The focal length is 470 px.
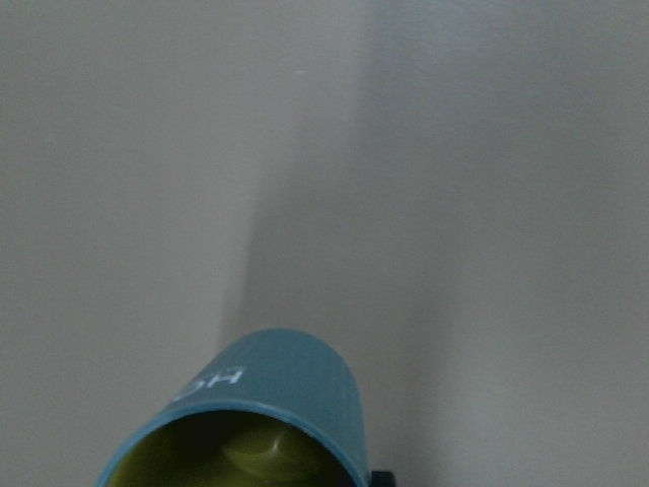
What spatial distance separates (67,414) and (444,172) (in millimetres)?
291

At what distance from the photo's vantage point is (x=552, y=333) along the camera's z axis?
0.26m

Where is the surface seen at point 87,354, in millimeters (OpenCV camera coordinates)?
(-158, 75, 311)

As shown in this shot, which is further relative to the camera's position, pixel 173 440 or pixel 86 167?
pixel 86 167

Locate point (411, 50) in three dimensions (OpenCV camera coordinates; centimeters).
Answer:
(4.9, -11.1, 27.0)

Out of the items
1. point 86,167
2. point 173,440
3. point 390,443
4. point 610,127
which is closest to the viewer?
point 173,440

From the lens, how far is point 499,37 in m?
0.26

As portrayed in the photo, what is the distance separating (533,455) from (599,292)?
3.86 inches

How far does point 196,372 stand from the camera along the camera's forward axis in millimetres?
298

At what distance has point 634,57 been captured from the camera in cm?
25.0

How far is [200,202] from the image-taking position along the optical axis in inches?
11.60

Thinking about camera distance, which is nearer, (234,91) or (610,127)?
(610,127)

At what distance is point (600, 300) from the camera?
256 millimetres

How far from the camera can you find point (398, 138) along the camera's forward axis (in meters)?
0.27

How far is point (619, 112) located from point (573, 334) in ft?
0.40

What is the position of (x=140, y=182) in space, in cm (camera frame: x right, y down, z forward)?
(-11.9, -3.8, 30.1)

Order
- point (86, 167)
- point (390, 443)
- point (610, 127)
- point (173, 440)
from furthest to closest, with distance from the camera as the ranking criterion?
point (86, 167) > point (390, 443) > point (610, 127) > point (173, 440)

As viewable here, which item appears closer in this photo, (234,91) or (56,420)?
(234,91)

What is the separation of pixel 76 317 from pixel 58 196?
3.20 inches

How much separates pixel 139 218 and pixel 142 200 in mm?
12

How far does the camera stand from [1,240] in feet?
1.05

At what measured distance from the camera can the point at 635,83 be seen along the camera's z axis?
25.1 cm

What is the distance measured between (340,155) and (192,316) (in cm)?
13.7
